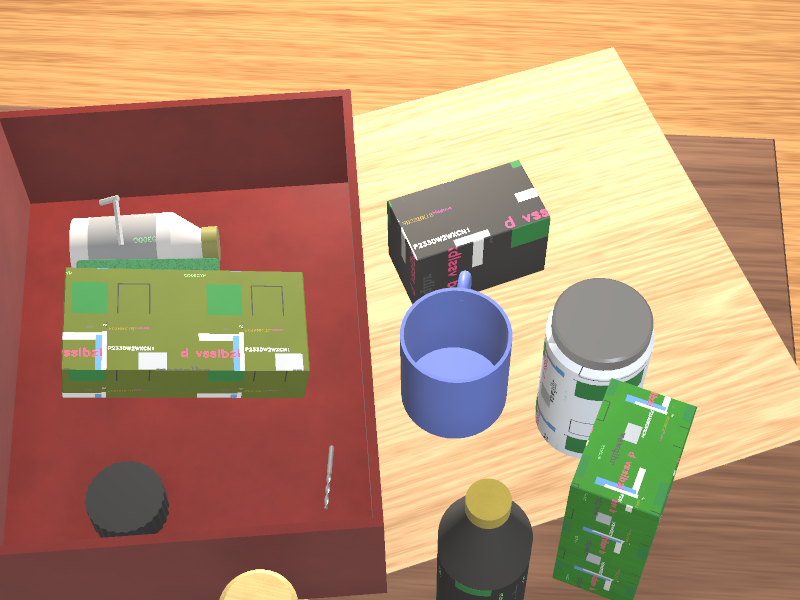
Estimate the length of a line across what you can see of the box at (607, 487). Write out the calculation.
Real size ≈ 6.2 cm
Endpoints: (574, 476), (664, 506)
Size in the image = √((664 - 574)² + (506 - 476)²) = 95 px
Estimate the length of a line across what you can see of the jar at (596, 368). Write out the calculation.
Real size ≈ 7.7 cm
Endpoints: (542, 355), (643, 380)
Size in the image = √((643 - 542)² + (380 - 355)²) = 104 px
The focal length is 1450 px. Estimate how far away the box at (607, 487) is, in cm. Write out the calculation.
Distance = focal length × real size / size in the image = 1450 × 6.2 / 95 = 94.6 cm
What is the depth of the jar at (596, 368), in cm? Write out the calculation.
Distance = focal length × real size / size in the image = 1450 × 7.7 / 104 = 107.4 cm
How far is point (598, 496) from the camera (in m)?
0.966
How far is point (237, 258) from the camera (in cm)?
126.5
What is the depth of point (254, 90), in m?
2.298
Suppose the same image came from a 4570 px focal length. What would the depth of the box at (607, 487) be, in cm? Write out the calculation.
Distance = focal length × real size / size in the image = 4570 × 6.2 / 95 = 298.3 cm
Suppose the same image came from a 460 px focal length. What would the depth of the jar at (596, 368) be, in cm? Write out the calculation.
Distance = focal length × real size / size in the image = 460 × 7.7 / 104 = 34.1 cm
